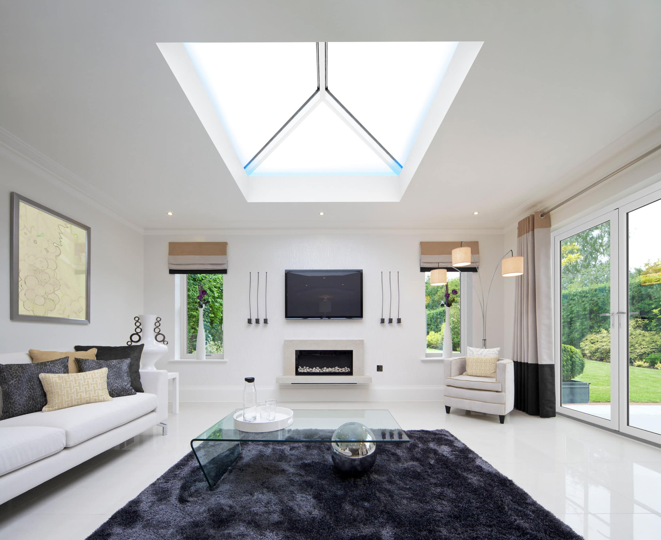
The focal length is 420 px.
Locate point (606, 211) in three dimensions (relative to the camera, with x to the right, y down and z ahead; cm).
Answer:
(260, -55, 398)

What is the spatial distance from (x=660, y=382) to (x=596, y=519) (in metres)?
1.80

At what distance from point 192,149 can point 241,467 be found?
8.14 feet

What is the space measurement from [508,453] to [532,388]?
166 centimetres

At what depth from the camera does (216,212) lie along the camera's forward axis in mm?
5301

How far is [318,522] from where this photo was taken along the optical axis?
214 cm

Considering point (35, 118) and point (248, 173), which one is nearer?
point (35, 118)

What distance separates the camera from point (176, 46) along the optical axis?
253cm

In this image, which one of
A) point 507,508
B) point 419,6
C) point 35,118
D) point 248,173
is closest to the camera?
point 419,6

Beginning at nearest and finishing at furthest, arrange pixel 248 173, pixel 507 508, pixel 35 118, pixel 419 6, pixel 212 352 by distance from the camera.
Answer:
1. pixel 419 6
2. pixel 507 508
3. pixel 35 118
4. pixel 248 173
5. pixel 212 352

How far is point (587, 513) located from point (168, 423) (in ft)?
12.5

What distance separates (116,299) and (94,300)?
0.51 meters

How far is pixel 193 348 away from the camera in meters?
6.08

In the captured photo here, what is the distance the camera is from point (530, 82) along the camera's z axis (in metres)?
2.51

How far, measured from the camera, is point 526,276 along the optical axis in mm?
4984

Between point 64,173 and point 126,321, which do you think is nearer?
point 64,173

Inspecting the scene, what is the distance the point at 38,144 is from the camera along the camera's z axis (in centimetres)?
332

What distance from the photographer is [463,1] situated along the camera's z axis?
190 centimetres

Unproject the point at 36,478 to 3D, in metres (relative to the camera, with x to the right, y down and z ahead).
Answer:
(-1.60, 1.13, 2.29)

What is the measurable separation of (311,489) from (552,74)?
9.28 ft

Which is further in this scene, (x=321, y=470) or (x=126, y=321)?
(x=126, y=321)

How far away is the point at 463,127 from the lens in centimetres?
309

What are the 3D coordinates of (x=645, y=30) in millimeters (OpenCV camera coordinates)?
(1554, -1185, 2086)
